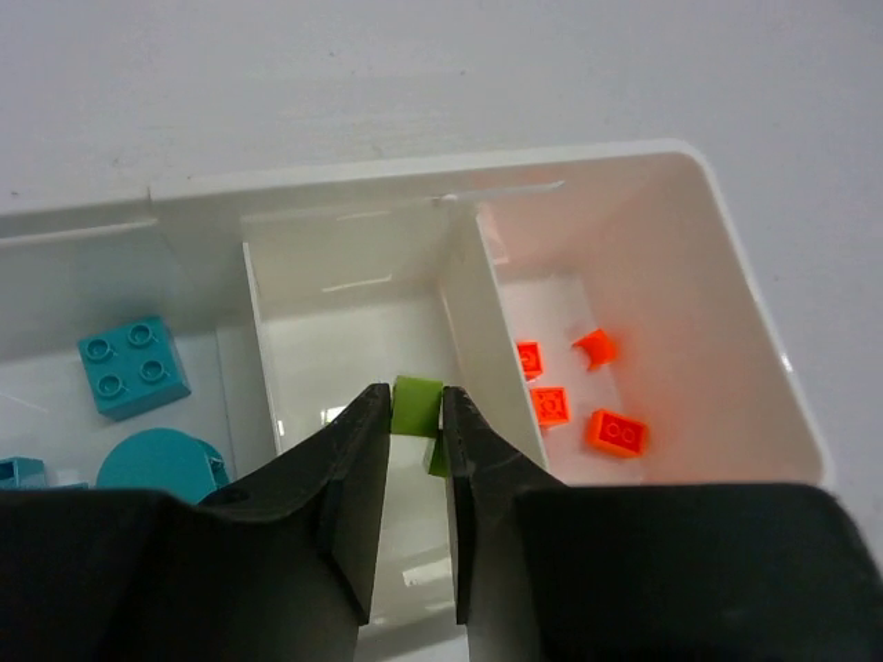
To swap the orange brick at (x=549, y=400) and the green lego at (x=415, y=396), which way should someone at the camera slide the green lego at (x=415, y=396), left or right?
Right.
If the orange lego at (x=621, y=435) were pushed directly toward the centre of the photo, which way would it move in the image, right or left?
Left.
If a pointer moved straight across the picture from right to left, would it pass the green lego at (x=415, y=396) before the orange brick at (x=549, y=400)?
No.
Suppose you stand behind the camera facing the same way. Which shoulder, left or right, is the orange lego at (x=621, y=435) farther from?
Left.
